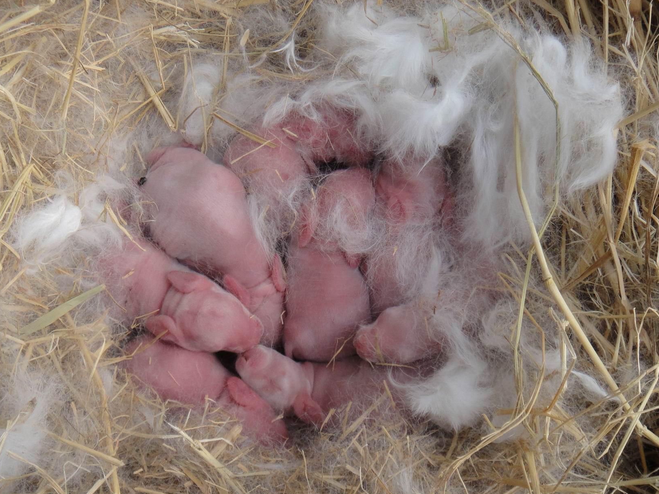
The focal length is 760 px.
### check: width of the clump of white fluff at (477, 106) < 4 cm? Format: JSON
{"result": false}

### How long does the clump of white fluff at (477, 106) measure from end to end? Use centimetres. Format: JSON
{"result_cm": 12.5}

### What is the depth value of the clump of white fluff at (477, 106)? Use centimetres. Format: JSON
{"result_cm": 30.0}

